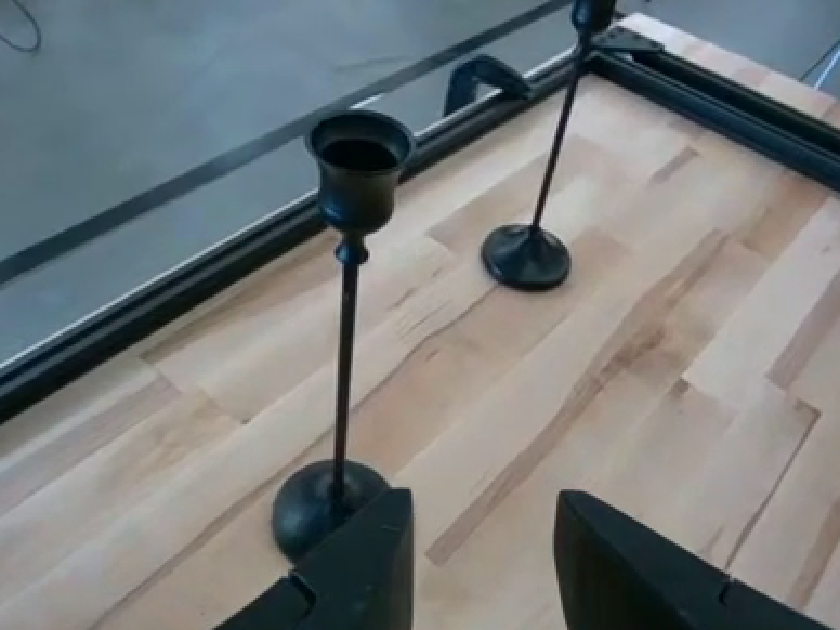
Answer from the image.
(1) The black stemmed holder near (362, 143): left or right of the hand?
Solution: left
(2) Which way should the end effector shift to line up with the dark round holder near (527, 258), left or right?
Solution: right
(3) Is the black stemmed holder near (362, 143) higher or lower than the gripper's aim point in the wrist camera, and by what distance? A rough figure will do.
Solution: up by 0.06 metres
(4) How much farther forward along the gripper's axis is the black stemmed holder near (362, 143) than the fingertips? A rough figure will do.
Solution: 0.13 metres
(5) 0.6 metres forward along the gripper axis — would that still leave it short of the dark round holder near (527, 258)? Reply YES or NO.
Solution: NO
